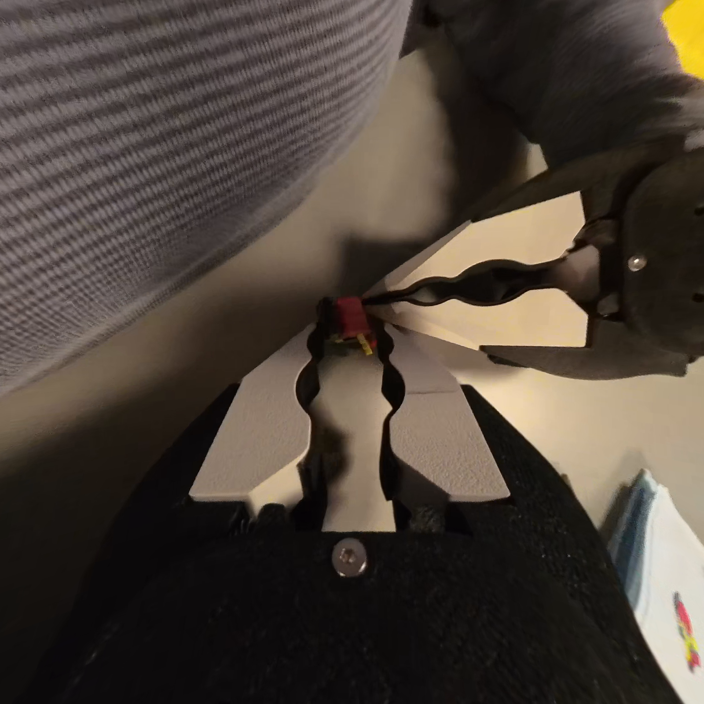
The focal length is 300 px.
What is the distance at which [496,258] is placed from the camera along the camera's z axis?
132 mm

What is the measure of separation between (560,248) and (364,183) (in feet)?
0.40

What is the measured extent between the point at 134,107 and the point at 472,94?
0.938ft

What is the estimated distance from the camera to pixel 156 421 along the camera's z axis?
12.8cm

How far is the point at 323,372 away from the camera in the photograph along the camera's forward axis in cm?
15.6

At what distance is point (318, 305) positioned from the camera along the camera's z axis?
0.13 meters

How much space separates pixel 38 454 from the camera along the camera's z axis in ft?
0.37

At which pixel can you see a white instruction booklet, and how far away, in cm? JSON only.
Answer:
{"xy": [666, 571], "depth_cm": 17.5}

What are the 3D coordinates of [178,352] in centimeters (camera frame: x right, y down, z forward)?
(-8.0, 0.0, 13.6)

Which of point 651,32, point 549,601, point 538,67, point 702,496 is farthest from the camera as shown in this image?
point 702,496

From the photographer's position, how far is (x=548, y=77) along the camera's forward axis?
19.2 cm

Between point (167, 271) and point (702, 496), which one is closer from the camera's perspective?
point (167, 271)

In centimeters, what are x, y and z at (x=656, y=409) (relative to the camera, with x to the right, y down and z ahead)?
(23.8, 4.5, 23.1)

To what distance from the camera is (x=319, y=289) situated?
0.17 meters

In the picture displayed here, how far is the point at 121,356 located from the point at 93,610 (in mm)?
108

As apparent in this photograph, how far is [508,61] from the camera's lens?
0.21 m

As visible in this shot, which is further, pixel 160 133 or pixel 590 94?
pixel 590 94

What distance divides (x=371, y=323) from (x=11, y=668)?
189 mm
